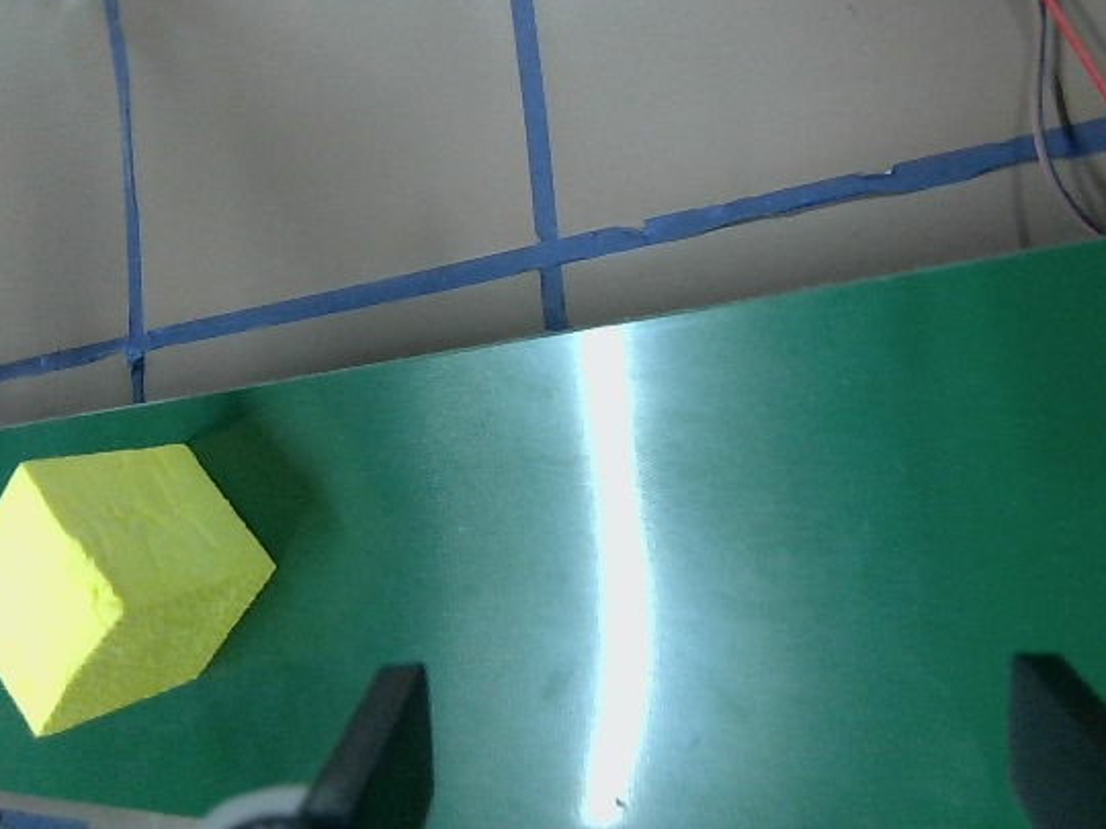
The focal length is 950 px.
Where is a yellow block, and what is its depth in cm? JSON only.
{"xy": [115, 582], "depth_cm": 28.2}
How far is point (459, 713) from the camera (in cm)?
28.4
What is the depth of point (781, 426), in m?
0.243
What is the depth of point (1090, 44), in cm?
27.9
